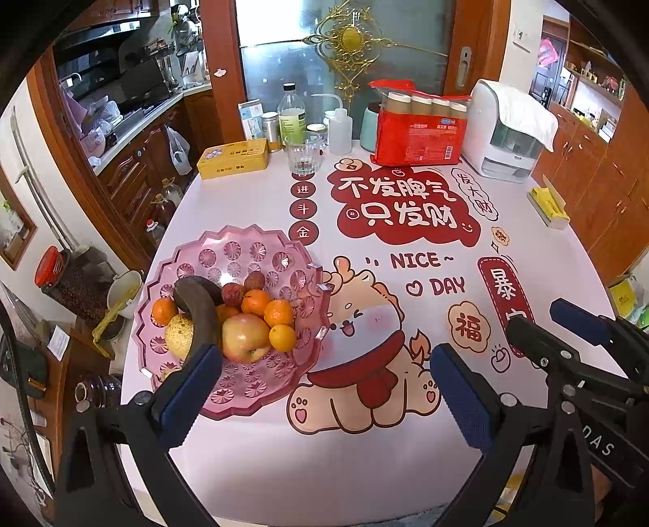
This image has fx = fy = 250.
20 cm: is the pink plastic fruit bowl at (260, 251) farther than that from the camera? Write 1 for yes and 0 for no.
1
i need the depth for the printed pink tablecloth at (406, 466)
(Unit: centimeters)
23.2 cm
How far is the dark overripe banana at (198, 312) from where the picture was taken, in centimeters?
26.4 cm
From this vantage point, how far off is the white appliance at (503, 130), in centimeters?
44.8 cm
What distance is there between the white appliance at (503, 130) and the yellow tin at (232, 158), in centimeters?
71.5 cm
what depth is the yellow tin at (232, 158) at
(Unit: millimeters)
541 mm
